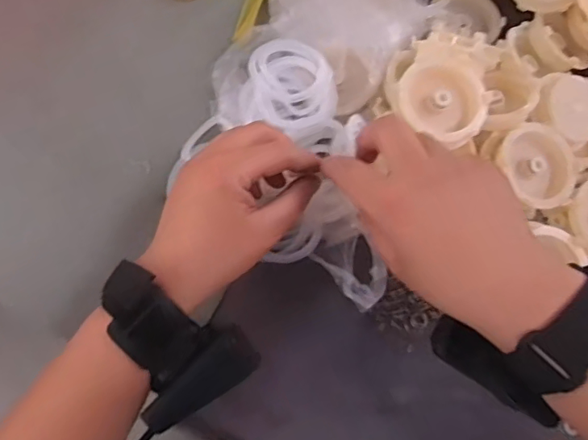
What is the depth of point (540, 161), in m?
0.371
